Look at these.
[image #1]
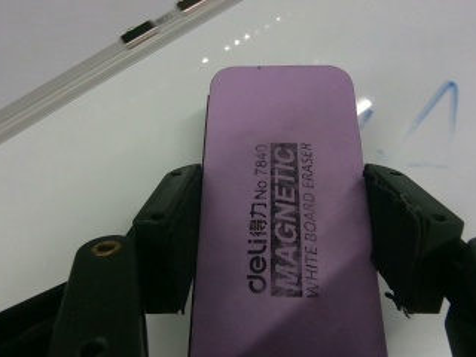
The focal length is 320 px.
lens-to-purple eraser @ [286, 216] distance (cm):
8.5
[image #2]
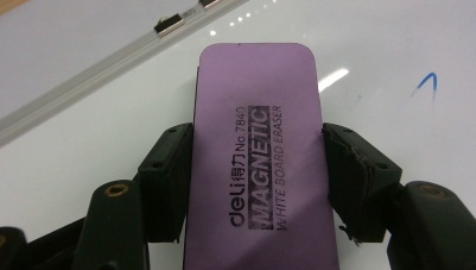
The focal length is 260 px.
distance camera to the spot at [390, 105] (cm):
12.9
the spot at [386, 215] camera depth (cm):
6.8
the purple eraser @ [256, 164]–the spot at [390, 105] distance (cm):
8.6
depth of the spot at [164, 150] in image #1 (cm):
14.2
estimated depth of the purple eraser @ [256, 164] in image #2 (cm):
8.5
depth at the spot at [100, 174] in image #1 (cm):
14.2
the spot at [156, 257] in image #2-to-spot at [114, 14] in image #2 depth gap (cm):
7.1
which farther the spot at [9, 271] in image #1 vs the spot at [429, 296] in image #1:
spot at [9, 271] in image #1
